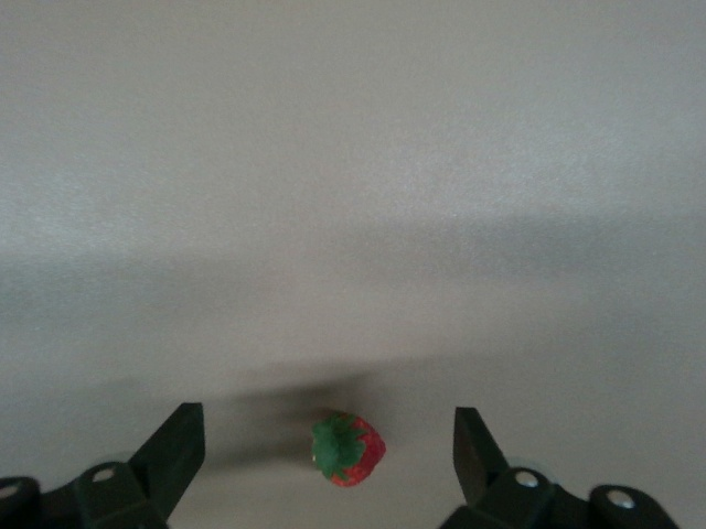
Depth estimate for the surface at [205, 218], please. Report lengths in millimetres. 193 millimetres
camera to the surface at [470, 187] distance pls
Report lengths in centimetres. 20.6 centimetres
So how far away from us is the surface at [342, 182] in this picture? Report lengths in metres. 0.199 metres
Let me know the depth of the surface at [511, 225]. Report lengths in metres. 0.210 metres
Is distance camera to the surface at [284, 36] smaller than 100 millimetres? no
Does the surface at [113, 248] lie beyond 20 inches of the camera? no
